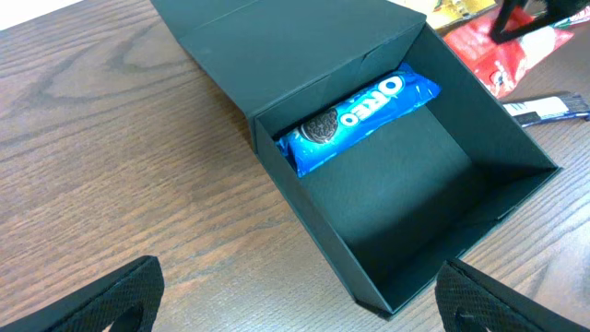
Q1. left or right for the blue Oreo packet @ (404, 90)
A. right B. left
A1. A

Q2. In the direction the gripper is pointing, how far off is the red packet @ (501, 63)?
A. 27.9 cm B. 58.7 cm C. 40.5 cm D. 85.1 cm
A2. A

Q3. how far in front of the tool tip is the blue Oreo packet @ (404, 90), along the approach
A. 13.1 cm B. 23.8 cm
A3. B

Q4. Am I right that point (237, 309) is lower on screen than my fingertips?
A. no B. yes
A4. B

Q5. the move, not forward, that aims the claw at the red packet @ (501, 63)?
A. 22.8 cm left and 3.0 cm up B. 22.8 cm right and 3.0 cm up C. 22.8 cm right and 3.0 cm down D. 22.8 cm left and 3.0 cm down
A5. B

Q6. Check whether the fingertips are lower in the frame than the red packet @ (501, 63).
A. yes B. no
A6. A

